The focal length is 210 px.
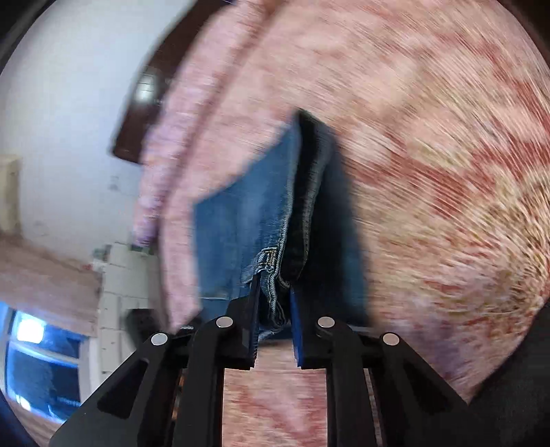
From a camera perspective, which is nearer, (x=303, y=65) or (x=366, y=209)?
(x=366, y=209)

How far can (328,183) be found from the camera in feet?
0.559

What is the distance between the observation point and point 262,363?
183 mm

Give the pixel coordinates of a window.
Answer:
(34, 344)

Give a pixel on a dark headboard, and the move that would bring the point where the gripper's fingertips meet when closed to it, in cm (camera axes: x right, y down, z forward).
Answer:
(144, 102), offset (-111.7, -112.3, 118.3)

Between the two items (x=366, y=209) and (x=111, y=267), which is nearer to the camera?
(x=366, y=209)

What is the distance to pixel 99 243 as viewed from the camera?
5.652 ft

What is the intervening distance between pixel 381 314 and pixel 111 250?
2.425 metres

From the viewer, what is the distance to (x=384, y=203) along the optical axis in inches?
5.35

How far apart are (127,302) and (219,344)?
6.241ft

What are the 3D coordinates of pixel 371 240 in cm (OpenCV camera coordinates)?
(6.9, 0.8, 14.0)

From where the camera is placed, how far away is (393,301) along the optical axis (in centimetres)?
11.7

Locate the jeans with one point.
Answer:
(248, 220)

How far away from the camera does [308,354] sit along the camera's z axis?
66mm

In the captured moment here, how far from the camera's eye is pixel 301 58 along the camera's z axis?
27.6 cm

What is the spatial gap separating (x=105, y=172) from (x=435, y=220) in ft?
7.298

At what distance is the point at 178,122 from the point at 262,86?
1.932 feet

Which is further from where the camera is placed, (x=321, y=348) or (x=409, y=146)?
(x=409, y=146)

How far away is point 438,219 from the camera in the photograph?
10.3 centimetres

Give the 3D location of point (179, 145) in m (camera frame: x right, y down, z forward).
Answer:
(-0.395, -0.349, 0.767)
